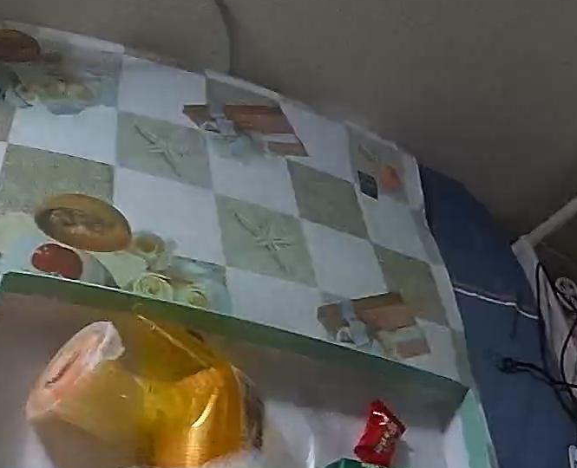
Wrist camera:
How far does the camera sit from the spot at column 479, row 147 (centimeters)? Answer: 57.1 centimeters
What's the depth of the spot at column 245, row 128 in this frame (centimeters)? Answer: 40.4 centimeters
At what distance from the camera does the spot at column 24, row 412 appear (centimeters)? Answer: 18.5 centimeters
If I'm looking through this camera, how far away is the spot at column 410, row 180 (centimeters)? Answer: 49.2 centimeters
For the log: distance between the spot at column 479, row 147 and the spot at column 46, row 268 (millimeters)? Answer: 483 millimeters
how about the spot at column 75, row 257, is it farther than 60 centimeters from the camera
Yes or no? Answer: No
